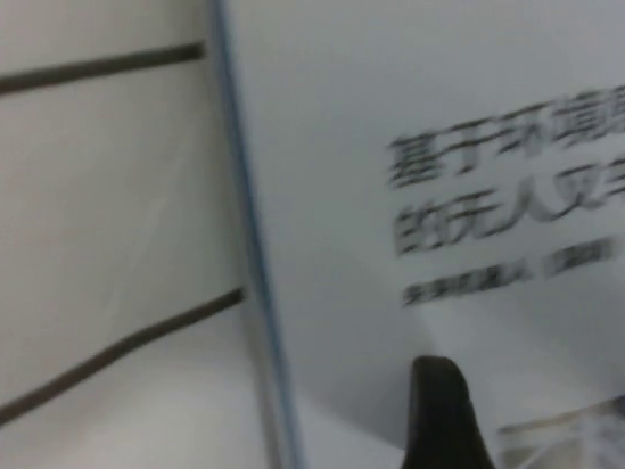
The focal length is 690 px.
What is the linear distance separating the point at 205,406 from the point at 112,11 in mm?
80

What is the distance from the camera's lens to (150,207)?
13.3 centimetres

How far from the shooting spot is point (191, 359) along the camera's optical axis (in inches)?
5.53

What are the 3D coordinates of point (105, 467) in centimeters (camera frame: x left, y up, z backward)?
(3.8, -4.3, -12.6)

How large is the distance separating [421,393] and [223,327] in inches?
2.37

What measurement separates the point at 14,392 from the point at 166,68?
0.07 metres

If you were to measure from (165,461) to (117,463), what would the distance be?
11 millimetres

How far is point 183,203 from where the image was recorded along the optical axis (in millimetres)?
138

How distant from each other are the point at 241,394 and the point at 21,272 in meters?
0.06

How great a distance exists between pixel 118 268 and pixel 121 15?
4.6 centimetres

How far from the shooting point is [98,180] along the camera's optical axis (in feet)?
0.41

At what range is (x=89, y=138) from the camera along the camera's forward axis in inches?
4.82

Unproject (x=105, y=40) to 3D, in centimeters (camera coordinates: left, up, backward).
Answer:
(3.7, 3.5, -12.4)

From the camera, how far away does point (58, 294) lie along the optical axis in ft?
0.39

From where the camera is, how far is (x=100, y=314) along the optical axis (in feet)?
0.41

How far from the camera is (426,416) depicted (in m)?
0.09

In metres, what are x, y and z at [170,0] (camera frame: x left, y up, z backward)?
(0.027, 0.045, -0.133)

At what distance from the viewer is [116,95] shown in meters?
0.13
